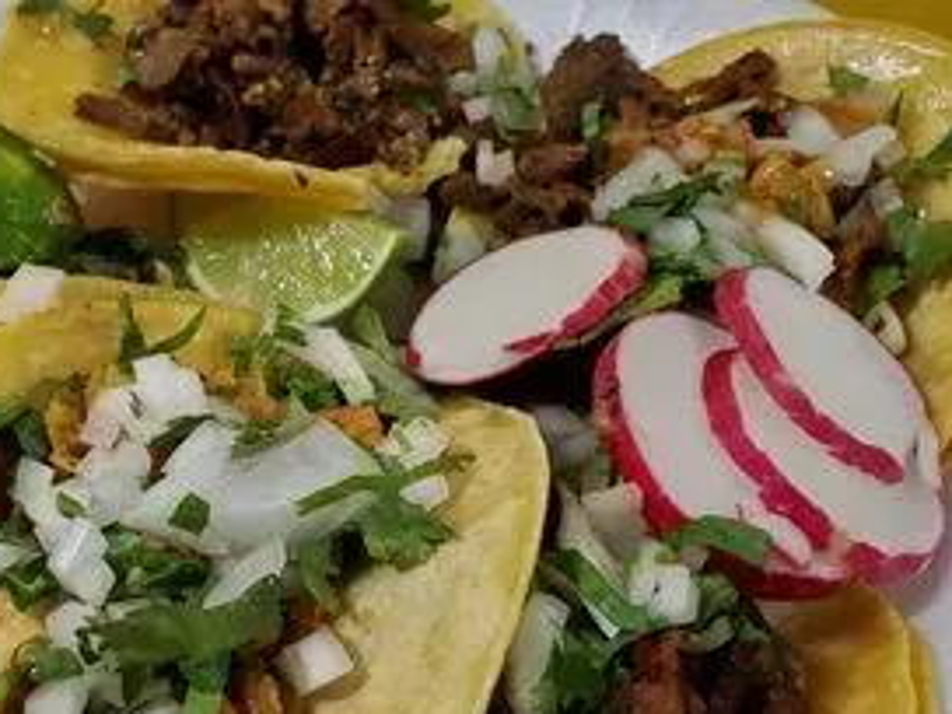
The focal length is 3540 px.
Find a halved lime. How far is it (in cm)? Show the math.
Pixel: (281, 253)
Edges: (183, 239), (386, 264)
Size in the image = √((386 - 183)² + (264 - 239)²) = 205 px
Actual size ≈ 3.5 cm
Distance = focal length · actual size / size in the image = 3540 · 3.5 / 205 = 60.4 cm
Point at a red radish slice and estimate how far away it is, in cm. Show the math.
Pixel: (523, 302)
Edges: (411, 358), (635, 250)
Size in the image = √((635 - 411)² + (358 - 250)²) = 249 px
Actual size ≈ 4.1 cm
Distance = focal length · actual size / size in the image = 3540 · 4.1 / 249 = 58.3 cm
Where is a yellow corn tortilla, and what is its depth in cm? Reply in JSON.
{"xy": [379, 624], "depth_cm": 53.5}
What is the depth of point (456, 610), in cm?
52.9
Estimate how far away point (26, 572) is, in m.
0.536
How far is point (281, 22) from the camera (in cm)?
62.7
